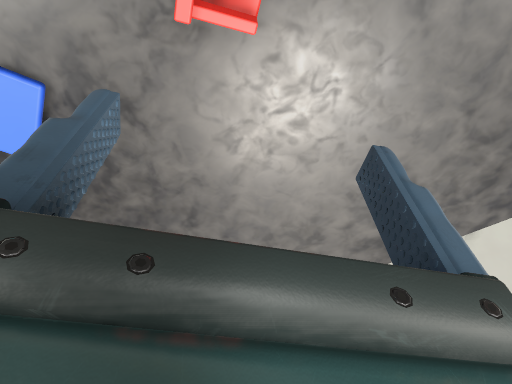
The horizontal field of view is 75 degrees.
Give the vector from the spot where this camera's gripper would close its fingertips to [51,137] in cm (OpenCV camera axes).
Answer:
(-5.9, 0.7, -5.0)

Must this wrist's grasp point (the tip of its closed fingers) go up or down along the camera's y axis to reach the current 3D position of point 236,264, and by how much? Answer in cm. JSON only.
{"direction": "down", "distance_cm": 3.7}

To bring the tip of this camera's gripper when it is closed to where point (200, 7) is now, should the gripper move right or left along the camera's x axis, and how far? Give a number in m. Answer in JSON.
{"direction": "left", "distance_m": 0.056}

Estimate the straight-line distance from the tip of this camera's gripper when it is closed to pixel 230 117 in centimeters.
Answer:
34.0

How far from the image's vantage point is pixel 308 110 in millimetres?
476

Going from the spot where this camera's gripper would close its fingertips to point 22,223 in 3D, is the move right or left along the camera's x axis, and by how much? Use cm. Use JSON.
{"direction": "left", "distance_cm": 3.8}

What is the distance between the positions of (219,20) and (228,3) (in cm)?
3.7

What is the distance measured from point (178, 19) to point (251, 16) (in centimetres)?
8.3

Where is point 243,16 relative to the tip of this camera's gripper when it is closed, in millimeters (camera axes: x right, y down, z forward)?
(-11, -170, 220)

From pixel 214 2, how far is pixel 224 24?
39mm

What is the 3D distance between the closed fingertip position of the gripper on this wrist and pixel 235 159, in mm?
375

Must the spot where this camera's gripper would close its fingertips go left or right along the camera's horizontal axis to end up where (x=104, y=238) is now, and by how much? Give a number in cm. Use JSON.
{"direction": "left", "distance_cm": 2.4}

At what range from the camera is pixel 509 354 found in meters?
0.062

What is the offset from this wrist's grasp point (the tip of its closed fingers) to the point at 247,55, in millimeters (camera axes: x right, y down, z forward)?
(-8, -150, 276)

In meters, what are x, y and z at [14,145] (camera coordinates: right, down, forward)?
(-0.347, -0.067, 0.481)

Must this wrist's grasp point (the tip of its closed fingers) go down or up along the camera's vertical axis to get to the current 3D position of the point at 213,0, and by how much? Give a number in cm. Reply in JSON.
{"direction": "up", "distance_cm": 19.4}

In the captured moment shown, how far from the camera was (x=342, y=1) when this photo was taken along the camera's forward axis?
39.2 centimetres

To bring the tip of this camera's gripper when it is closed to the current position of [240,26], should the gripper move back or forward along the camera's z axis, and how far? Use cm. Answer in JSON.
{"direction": "forward", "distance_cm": 21.6}

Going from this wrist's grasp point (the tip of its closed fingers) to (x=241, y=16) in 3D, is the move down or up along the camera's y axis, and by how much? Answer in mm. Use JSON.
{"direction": "up", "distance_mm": 169}

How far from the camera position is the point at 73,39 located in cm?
40.9
